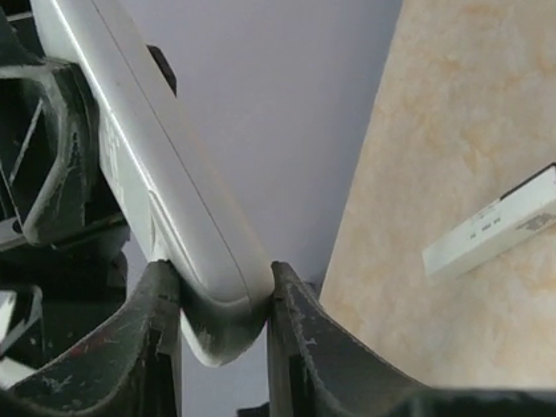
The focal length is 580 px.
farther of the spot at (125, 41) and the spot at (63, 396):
the spot at (125, 41)
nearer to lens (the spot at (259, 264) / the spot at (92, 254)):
the spot at (259, 264)
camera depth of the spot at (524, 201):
39.5 centimetres
